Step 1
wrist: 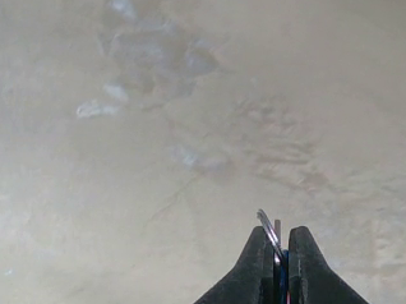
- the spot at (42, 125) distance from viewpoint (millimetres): 407
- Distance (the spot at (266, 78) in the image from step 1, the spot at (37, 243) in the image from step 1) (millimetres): 215
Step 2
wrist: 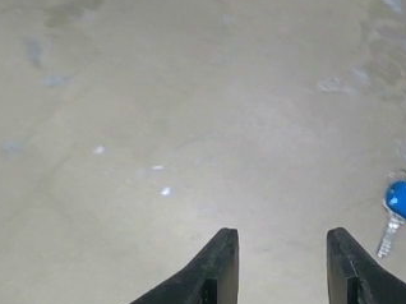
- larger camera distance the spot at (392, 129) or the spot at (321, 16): spot at (321, 16)
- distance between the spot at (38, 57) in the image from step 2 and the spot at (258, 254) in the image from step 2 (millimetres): 275
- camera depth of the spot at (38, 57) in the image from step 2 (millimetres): 483
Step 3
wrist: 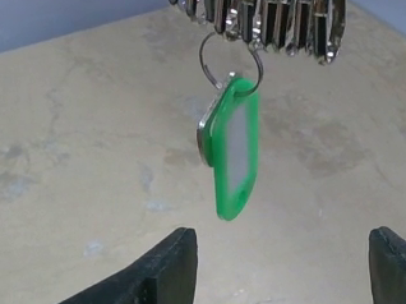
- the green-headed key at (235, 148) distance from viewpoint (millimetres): 144
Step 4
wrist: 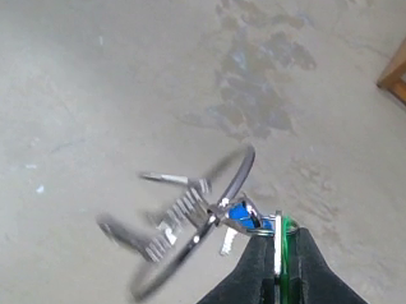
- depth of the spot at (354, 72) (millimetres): 569
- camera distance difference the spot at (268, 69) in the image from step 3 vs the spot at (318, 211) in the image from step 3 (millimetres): 170
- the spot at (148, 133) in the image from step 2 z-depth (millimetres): 417
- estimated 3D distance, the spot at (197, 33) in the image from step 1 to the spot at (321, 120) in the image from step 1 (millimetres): 123
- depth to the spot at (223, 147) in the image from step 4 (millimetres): 502
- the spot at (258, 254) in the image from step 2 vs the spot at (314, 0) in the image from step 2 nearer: spot at (258, 254) in the image from step 2
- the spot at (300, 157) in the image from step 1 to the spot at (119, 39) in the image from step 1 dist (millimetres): 172
